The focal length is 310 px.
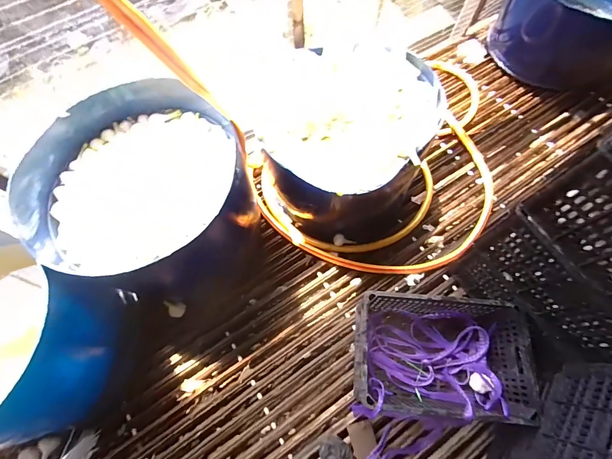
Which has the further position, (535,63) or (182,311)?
(535,63)

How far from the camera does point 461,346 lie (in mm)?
1039

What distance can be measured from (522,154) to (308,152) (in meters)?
1.098

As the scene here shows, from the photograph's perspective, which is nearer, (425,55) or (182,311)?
(182,311)

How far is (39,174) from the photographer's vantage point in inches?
38.25

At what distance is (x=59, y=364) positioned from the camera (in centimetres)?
83.5

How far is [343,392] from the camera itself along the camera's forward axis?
107.3cm

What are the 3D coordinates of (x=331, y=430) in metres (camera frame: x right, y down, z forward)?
(0.079, 0.637, 0.994)

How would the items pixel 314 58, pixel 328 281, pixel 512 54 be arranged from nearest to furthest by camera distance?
pixel 314 58
pixel 328 281
pixel 512 54

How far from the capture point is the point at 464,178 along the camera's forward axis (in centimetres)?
135.1

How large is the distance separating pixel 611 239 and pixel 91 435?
1.472 meters

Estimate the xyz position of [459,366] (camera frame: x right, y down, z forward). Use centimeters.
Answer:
(50.0, 44.4, 102.2)

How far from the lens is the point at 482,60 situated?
5.263ft

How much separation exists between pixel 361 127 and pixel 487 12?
1.257m

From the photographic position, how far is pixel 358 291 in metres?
1.206

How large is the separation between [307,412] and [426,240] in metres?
0.759

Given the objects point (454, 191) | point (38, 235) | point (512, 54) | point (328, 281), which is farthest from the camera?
point (512, 54)

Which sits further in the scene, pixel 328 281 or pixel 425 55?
pixel 425 55

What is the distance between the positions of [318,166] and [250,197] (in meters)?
0.259

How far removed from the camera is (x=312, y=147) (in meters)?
0.969

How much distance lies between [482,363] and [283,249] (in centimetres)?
77.7

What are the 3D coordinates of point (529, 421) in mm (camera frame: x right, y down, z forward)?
(558, 479, 785)

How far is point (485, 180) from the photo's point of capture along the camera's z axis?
4.344 feet
